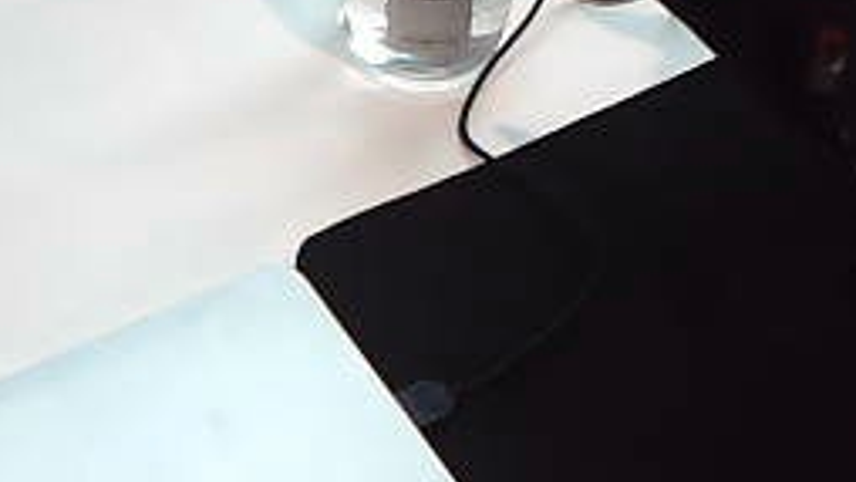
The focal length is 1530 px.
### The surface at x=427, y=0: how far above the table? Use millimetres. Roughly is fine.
about 47 millimeters

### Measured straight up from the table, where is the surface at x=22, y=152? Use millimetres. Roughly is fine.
about 0 millimeters

